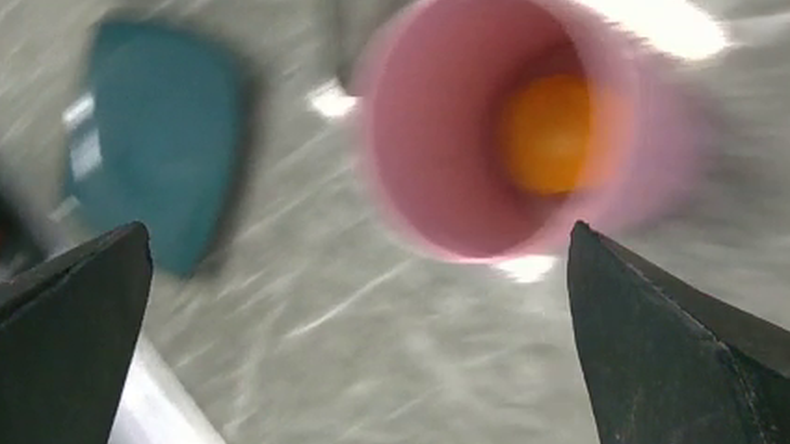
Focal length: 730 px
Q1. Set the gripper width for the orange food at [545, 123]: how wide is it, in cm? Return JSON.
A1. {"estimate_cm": 4.6}

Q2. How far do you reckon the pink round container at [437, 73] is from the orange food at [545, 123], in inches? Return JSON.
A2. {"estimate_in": 3.1}

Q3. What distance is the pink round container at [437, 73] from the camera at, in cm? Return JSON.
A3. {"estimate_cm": 31.8}

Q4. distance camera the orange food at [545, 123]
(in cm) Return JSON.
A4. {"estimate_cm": 36.8}

